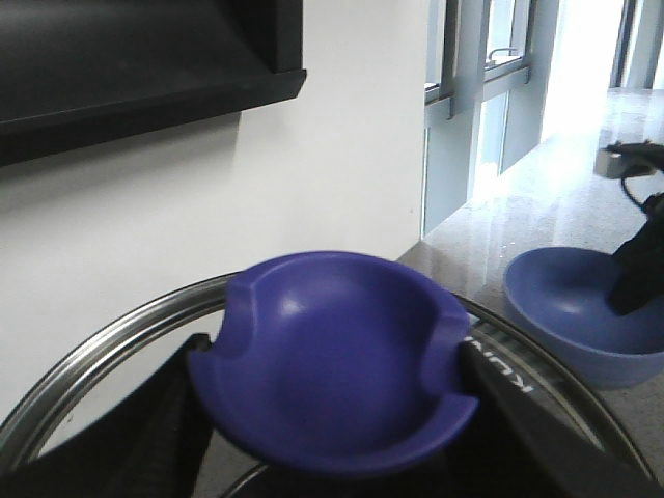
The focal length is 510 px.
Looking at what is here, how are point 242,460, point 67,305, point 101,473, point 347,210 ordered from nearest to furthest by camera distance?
point 101,473, point 242,460, point 67,305, point 347,210

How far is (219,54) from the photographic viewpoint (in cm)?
37.0

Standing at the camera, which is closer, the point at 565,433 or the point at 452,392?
the point at 565,433

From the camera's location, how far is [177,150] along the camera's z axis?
420 millimetres

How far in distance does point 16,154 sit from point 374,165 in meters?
0.476

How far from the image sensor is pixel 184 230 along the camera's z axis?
442 millimetres

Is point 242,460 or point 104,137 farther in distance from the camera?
point 104,137

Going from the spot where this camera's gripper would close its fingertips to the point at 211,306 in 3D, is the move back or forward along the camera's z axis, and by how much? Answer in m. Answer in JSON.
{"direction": "forward", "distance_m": 0.062}

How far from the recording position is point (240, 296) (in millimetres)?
114

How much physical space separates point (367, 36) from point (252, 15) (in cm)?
24.9

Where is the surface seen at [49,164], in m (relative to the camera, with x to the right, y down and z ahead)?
(-0.185, -0.042, 0.338)

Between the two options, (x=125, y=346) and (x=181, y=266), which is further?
(x=181, y=266)

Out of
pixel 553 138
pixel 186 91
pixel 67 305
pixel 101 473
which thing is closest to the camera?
pixel 101 473

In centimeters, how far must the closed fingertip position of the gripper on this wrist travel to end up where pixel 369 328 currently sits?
1.3

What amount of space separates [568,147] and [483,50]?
17.70 inches

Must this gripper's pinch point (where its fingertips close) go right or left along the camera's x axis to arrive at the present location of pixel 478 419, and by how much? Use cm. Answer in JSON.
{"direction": "right", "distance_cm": 3.1}

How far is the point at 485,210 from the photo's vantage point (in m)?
0.964

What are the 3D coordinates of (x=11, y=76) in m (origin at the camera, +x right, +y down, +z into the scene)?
(-0.163, -0.077, 0.262)

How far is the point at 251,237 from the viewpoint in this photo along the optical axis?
0.514 m

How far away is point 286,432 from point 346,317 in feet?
0.100

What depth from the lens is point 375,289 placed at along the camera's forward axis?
0.124 metres

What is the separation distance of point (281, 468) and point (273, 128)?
1.468 ft

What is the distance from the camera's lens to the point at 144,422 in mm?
85

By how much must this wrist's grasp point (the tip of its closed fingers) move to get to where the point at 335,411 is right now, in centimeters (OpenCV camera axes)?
(0.1, 0.4, -1.3)

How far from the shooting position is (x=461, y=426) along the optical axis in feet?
0.293

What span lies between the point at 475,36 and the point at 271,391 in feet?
5.413

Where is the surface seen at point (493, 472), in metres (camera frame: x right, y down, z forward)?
(0.031, 0.047, 0.099)
